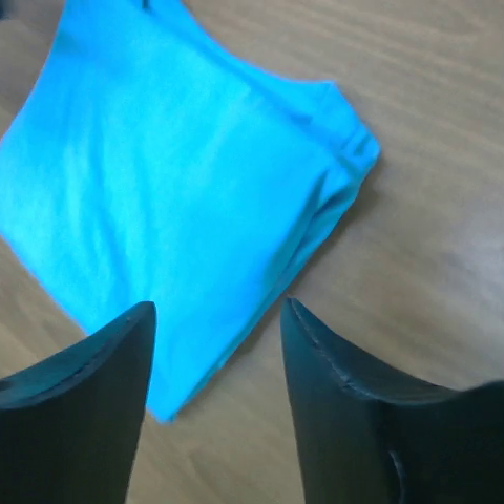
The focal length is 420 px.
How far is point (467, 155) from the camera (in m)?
0.214
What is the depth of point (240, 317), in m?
0.238
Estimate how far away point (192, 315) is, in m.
0.256
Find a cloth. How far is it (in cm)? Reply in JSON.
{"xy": [170, 173], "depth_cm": 26.6}
